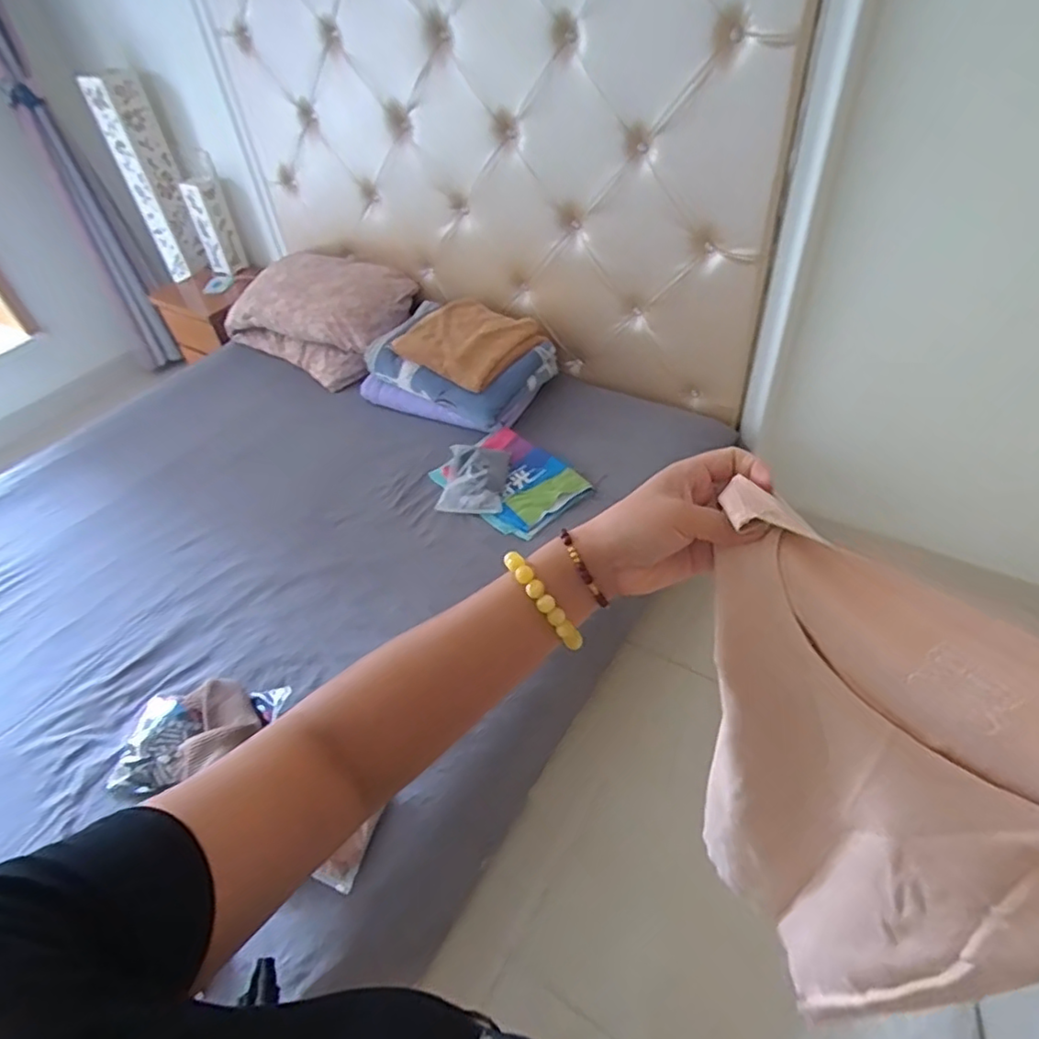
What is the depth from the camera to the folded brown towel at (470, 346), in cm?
188.3
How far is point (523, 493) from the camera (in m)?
1.65
